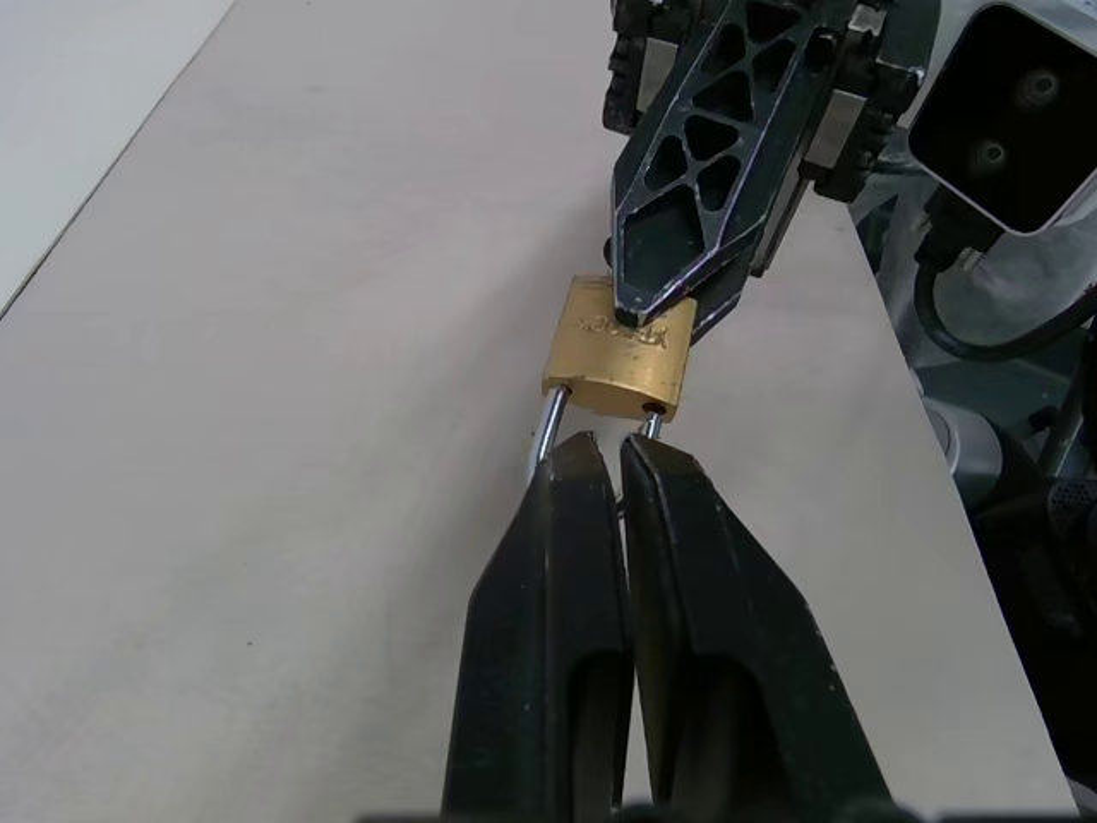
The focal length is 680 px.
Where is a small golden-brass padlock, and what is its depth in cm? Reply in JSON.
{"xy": [619, 369], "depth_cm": 10.5}
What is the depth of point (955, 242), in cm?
17.4
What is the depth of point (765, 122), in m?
0.11
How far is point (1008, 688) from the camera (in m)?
0.21
